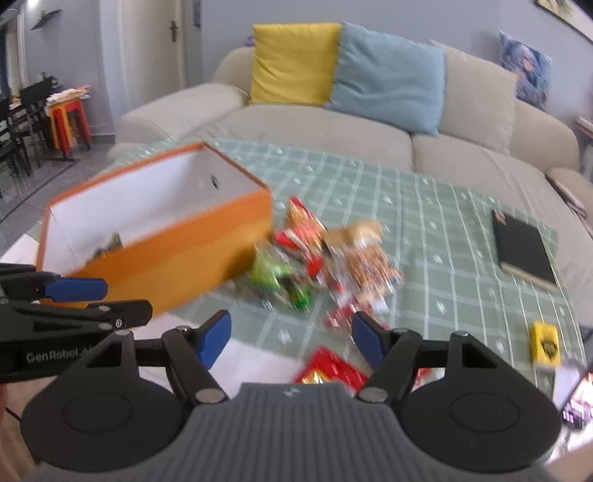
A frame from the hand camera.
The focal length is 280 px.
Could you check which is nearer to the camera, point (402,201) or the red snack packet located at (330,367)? red snack packet located at (330,367)
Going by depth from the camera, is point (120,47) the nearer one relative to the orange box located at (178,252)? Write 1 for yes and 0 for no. 0
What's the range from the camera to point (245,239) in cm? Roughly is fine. 34
